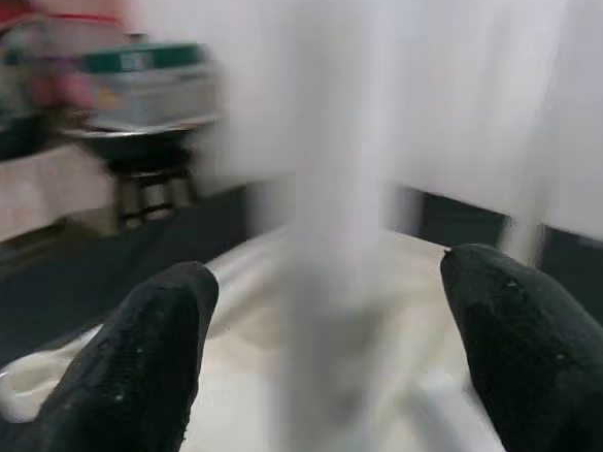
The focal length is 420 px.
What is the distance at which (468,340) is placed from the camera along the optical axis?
0.081m

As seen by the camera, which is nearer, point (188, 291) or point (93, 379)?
point (93, 379)

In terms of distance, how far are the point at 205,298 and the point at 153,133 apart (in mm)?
917

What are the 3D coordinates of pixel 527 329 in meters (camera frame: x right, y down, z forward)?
(0.037, 0.017, 0.067)

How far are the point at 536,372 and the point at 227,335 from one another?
1.261 feet

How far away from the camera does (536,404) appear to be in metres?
0.064

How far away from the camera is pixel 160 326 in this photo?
0.070 m

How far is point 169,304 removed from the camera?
0.247 feet

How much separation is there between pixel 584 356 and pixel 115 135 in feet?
3.167

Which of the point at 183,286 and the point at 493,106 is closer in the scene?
the point at 183,286

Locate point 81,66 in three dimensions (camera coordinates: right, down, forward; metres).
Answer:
(-0.468, -0.340, 0.884)

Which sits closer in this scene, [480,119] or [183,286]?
[183,286]

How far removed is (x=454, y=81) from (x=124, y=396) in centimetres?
85.1

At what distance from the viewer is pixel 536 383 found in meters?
0.065

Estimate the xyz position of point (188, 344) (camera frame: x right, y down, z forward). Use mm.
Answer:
(-22, 23, 80)

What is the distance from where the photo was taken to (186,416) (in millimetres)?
78

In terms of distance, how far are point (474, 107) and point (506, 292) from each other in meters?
0.809

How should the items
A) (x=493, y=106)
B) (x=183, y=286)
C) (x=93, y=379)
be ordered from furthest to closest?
1. (x=493, y=106)
2. (x=183, y=286)
3. (x=93, y=379)

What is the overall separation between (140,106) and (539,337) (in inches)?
38.12

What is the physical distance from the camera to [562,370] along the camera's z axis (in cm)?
6.1

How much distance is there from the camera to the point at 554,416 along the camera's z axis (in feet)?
0.203

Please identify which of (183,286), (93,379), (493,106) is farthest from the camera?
(493,106)

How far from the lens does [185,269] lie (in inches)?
3.67
